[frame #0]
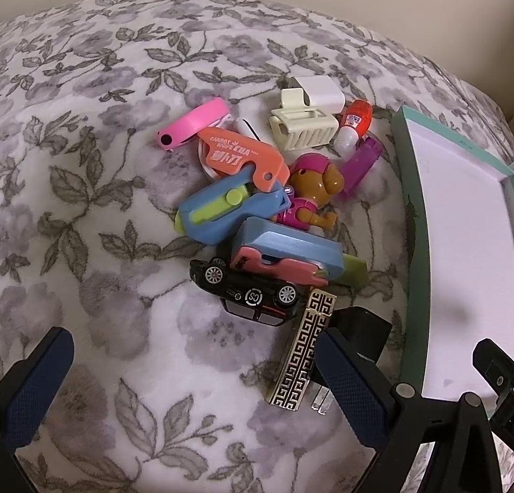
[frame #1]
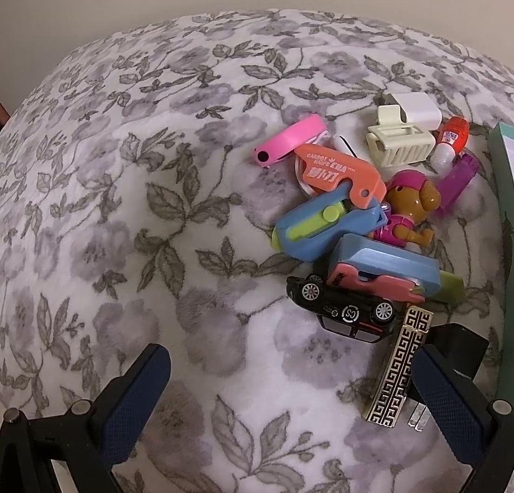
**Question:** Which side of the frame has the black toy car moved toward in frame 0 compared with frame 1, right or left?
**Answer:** left

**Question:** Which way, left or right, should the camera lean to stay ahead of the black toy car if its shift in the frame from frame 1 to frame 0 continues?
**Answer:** left

